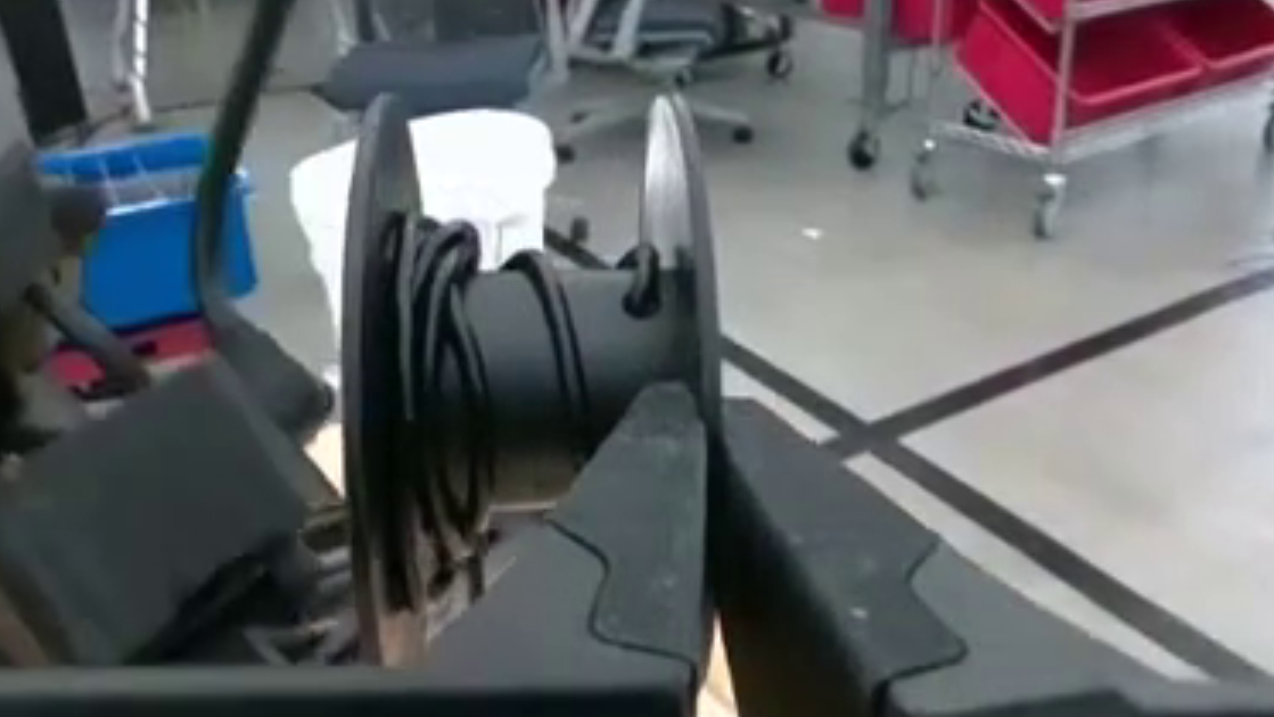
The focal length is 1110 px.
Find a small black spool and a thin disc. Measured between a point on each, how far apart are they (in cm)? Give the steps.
Small black spool: pixel (503, 360), depth ≈ 12.5 cm
Thin disc: pixel (374, 281), depth ≈ 11.9 cm
Difference in the image plane ≈ 1.6 cm
Depth difference = 12.5 - 11.9 = 0.6 cm
Straight-line distance = sqrt(difference in the image plane^2 + depth difference^2) = sqrt(1.6^2 + 0.6^2) = 1.7 cm
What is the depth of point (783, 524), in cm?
7.7
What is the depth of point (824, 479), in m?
0.08
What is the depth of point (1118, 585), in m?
1.72
